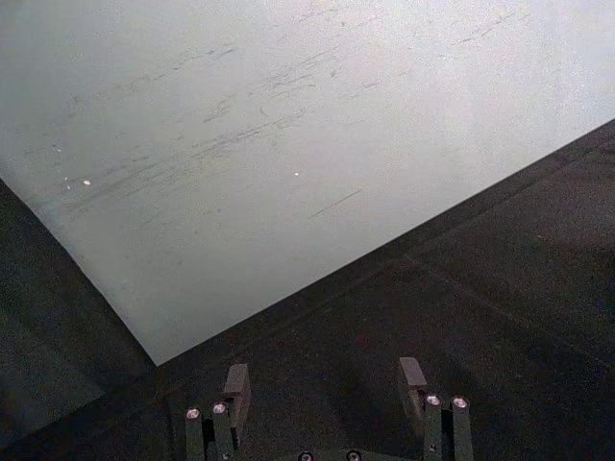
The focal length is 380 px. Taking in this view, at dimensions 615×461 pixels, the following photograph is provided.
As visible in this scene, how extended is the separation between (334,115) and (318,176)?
0.118 metres

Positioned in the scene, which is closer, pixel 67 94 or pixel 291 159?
pixel 67 94

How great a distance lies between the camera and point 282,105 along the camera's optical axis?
0.675 metres

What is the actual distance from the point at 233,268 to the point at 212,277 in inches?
1.70

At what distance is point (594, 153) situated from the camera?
474mm

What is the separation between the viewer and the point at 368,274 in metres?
0.419

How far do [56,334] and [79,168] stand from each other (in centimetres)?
26.3

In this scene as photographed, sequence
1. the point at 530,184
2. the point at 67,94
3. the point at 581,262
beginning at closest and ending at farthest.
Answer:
the point at 581,262, the point at 530,184, the point at 67,94

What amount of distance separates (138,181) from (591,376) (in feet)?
2.088

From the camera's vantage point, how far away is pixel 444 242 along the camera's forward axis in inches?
16.52

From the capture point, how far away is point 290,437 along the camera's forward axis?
11.13 inches

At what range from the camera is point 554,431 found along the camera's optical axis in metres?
0.225

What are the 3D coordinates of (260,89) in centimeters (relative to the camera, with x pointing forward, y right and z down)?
(65.5, -8.3, -23.4)

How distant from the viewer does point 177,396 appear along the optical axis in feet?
1.213

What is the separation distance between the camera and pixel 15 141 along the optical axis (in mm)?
564

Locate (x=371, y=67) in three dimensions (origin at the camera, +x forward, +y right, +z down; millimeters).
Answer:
(709, 117, -295)

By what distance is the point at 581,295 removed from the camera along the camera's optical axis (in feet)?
0.993

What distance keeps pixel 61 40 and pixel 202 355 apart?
494 millimetres

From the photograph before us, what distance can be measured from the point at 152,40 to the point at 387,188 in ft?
1.667

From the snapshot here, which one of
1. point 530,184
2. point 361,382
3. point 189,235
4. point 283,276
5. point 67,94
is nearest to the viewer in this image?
point 361,382

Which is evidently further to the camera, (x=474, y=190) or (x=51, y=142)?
(x=474, y=190)

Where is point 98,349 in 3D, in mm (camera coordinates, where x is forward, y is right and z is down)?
(628, -352, 208)

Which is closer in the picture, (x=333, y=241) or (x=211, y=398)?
(x=211, y=398)
